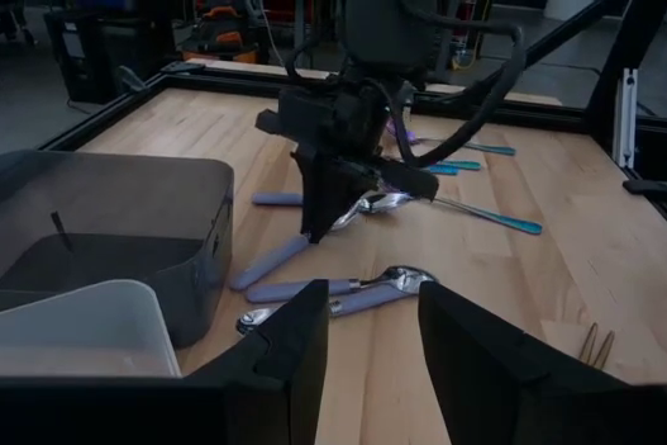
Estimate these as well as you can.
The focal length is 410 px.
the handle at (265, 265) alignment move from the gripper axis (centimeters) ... 7.9 left, then 9.6 down
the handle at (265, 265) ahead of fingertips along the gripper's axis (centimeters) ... 23.4
